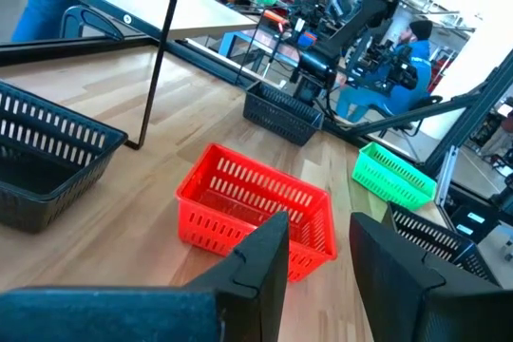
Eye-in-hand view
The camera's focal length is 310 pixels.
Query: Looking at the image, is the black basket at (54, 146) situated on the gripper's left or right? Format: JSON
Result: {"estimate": "left"}
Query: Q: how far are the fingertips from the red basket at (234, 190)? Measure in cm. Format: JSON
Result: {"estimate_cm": 27.8}
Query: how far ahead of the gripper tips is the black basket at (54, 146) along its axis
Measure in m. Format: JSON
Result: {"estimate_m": 0.186}
